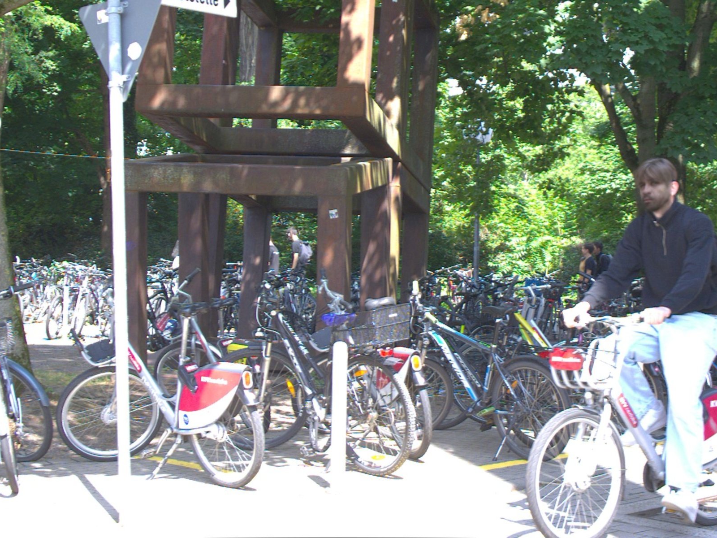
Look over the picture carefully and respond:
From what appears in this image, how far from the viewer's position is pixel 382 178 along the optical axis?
47.7 ft

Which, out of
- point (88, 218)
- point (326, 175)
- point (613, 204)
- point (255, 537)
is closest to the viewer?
point (255, 537)

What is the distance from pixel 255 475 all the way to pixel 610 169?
29296 millimetres

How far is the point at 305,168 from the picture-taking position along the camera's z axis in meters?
15.7

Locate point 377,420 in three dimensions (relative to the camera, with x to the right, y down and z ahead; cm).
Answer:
(11, 89, 909)

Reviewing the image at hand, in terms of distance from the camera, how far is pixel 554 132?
21.3 m

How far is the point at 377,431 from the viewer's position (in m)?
9.12

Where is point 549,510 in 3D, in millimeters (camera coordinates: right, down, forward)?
(1029, 1298, 8321)

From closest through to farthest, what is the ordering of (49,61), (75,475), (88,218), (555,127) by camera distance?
(75,475), (555,127), (49,61), (88,218)

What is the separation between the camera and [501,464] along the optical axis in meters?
9.84

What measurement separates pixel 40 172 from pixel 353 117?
97.1ft

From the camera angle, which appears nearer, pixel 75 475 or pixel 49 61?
pixel 75 475

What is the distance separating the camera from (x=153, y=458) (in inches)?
353

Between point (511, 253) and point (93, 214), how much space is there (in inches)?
477

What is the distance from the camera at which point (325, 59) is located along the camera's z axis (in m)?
19.8

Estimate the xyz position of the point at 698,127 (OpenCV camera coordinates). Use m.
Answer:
(3.18, -1.31, 14.40)

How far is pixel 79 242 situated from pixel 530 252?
13.8m

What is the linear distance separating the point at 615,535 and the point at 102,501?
9.02 feet

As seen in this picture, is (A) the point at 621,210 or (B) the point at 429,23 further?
(A) the point at 621,210

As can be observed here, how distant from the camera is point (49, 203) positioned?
45288 mm

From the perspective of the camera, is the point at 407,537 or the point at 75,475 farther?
the point at 75,475

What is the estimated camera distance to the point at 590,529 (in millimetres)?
7919

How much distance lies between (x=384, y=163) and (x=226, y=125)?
6.88ft
